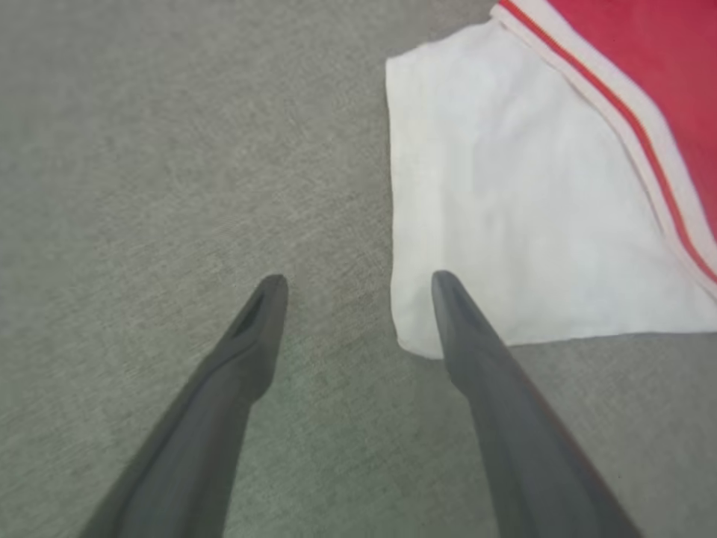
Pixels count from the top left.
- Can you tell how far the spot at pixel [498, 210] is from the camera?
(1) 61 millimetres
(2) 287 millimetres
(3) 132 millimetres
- (3) 132 millimetres
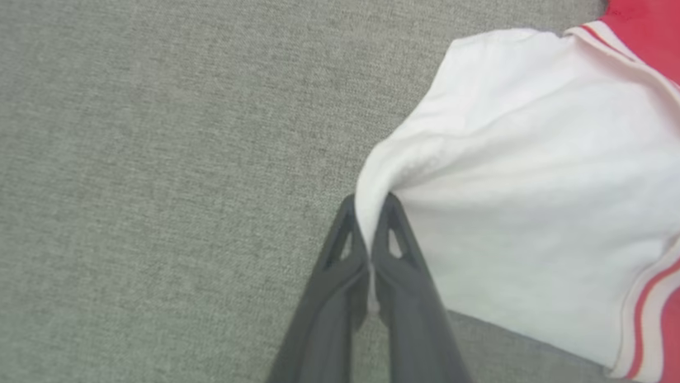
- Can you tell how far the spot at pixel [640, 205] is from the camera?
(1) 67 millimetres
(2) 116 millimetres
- (2) 116 millimetres
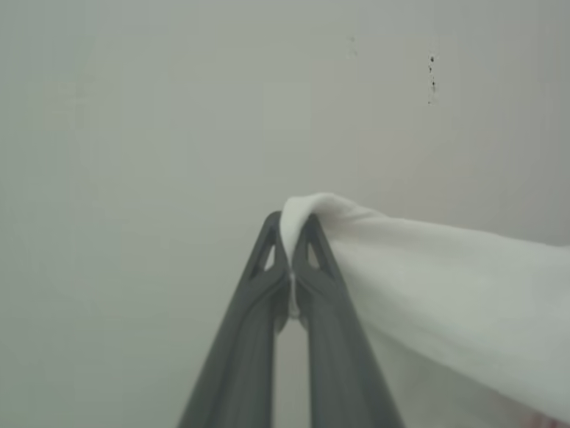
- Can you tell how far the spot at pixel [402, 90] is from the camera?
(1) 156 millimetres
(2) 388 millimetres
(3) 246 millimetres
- (2) 388 millimetres
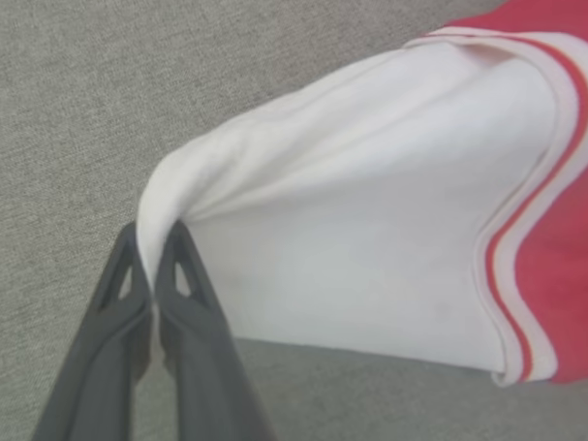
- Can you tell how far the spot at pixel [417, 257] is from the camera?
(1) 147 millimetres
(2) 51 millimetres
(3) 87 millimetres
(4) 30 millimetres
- (1) 147 millimetres
